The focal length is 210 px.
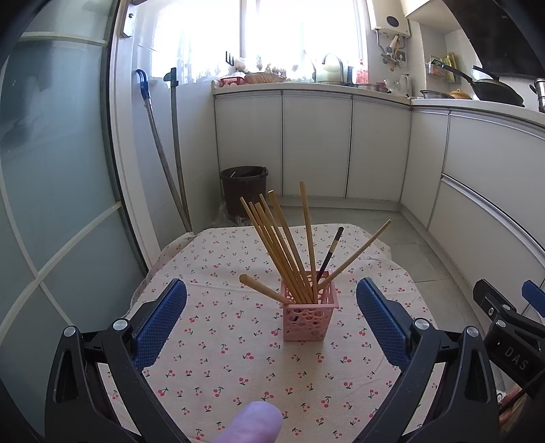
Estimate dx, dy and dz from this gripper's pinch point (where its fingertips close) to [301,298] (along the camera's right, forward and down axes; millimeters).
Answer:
(44, 165, 78)

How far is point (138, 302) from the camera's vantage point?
0.355 m

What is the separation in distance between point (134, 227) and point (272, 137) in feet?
3.096

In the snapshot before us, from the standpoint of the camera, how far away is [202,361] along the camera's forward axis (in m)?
0.263

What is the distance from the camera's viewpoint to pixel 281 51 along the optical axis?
1358mm

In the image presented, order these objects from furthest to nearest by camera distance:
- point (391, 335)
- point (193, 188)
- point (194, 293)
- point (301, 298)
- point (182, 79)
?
point (193, 188) > point (182, 79) > point (194, 293) > point (301, 298) > point (391, 335)

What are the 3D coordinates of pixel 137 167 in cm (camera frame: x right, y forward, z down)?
(-31.7, 40.6, -13.0)

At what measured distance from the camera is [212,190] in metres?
1.175

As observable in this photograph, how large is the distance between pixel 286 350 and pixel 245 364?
6.8cm

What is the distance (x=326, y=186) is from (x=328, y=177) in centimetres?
6.5

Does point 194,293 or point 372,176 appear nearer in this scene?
point 194,293

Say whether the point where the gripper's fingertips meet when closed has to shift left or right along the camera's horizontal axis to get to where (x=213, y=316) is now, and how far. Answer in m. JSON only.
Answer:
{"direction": "left", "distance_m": 0.108}

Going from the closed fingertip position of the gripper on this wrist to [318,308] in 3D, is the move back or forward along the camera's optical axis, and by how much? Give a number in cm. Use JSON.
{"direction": "forward", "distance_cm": 11.9}

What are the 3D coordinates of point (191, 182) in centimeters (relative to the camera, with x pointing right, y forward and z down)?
(-38.2, 92.8, -18.9)

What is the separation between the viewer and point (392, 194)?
4.016 feet

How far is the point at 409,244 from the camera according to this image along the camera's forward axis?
95.6 centimetres

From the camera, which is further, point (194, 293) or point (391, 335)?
point (194, 293)

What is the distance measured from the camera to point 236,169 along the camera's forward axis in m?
1.172

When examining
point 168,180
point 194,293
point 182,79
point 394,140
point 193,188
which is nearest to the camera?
point 194,293

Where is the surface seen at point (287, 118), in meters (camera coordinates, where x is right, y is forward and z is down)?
(0.082, 1.081, -0.584)

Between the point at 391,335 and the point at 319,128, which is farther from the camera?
the point at 319,128

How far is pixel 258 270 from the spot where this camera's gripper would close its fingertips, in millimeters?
329

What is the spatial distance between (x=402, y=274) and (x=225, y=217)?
87.9cm

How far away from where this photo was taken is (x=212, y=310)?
1.173 ft

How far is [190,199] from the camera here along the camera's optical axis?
3.023ft

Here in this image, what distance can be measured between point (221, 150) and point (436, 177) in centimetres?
122.5

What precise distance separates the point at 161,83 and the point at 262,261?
0.712m
